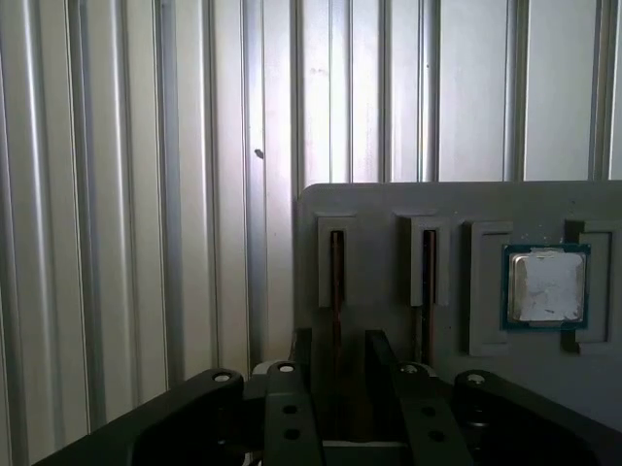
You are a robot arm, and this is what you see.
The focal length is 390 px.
How far away does the square silver processor chip sit from the point where this was shot, in centimeters? A rough figure will do. Don't use digits. Sixteen centimetres.
How far are the square silver processor chip at (547, 276) and the grey parts holder at (573, 368) from each other, in centimeters? A rough figure will do. Don't use digits. Five centimetres.
Looking at the picture, what's the actual width of the square silver processor chip, in centimeters? A rough figure will do. Don't use digits. Three centimetres.
Could you estimate how far the grey parts holder at (573, 368) is from the camera, in centimeters? A rough figure will do. Don't use digits. Seventeen centimetres.
